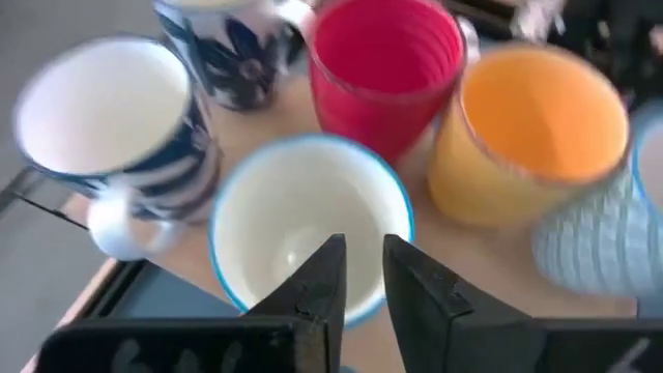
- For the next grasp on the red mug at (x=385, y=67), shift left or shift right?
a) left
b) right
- b
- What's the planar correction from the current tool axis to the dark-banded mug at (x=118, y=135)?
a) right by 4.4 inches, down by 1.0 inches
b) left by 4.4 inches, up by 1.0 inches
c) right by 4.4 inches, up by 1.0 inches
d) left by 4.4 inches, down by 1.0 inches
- b
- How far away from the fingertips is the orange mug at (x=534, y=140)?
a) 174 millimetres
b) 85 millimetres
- a
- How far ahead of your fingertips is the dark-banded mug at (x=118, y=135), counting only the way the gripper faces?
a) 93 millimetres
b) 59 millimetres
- b
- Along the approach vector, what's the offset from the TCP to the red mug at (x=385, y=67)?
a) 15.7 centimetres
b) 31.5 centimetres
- a
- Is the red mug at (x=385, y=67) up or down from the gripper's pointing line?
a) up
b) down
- a
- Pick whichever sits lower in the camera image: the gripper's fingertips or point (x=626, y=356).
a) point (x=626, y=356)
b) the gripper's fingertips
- a
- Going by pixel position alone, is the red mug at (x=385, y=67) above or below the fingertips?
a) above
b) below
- a
